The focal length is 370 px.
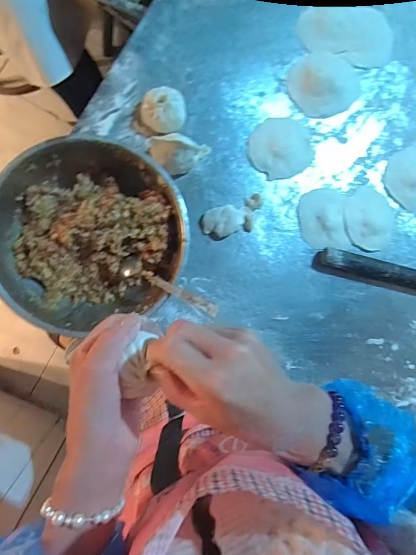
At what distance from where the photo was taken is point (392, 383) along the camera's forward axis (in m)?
0.572

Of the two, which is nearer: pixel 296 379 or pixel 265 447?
pixel 265 447

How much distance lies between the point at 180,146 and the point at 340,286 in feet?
1.030

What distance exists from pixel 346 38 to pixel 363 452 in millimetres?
578

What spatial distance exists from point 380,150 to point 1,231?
560mm

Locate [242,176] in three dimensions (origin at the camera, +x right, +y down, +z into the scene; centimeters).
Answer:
(5.1, -14.8, 54.1)

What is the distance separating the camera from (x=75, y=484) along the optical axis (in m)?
0.274

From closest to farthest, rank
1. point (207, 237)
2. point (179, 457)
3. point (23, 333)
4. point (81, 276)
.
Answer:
point (179, 457), point (81, 276), point (207, 237), point (23, 333)

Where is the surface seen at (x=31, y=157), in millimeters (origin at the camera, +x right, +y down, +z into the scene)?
(-206, -141, 426)

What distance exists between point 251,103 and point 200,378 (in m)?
0.452

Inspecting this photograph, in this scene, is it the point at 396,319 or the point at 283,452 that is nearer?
the point at 283,452

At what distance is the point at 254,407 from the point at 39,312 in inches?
12.26

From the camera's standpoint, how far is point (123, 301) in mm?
497

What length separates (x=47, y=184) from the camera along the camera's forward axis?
18.70 inches

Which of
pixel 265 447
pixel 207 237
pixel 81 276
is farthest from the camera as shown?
pixel 207 237

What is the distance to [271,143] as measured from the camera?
541 mm

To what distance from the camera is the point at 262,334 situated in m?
0.542

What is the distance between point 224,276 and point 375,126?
1.113 ft

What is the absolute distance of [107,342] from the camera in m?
0.295

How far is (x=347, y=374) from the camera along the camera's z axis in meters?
0.563

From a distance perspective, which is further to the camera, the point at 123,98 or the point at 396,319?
the point at 396,319

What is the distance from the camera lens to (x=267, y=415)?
0.266 metres

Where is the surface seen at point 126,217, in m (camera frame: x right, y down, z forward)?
(-0.102, -0.074, 0.457)
